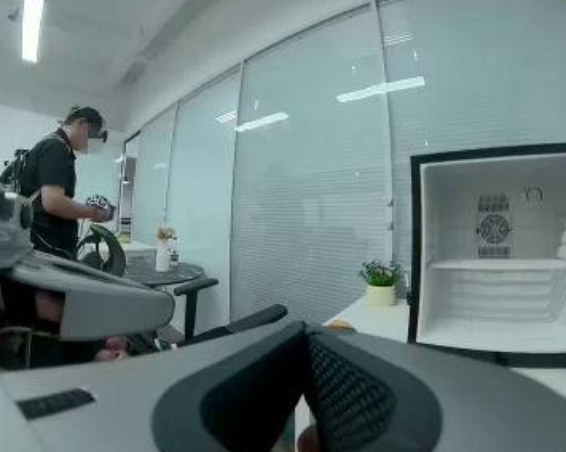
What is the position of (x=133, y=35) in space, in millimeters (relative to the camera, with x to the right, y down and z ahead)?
(-2098, -2509, 2405)

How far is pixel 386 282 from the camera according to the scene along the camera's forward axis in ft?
2.955

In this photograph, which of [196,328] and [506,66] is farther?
[196,328]

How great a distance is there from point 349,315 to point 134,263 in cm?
179.3

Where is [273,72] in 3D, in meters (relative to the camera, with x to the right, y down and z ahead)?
(-0.081, -1.065, 1.474)

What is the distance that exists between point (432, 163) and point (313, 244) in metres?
0.859

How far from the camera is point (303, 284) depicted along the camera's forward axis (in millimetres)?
1316

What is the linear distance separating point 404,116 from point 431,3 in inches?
27.13

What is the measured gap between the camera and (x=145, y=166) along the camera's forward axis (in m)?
2.886

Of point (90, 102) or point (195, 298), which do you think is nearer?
point (195, 298)

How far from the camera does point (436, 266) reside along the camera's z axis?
0.502 m

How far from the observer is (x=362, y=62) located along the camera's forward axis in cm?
106.4

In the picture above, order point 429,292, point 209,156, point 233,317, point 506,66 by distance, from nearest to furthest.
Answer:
point 429,292 < point 506,66 < point 233,317 < point 209,156

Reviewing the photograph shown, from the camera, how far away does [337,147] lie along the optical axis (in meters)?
1.178

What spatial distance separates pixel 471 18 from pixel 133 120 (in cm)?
438.4

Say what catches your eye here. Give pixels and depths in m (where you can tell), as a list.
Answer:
- fridge (510, 253): 0.502 m
- person (55, 199)

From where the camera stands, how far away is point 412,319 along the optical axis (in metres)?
0.498

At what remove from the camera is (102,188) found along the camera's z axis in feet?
11.537
